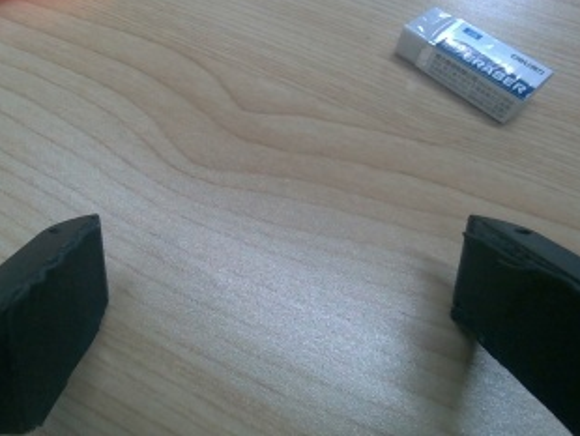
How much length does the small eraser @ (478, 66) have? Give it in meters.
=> 0.043 meters.
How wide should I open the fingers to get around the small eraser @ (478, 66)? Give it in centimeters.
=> 2.0 centimeters.
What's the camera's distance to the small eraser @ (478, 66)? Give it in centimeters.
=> 12.2 centimeters.
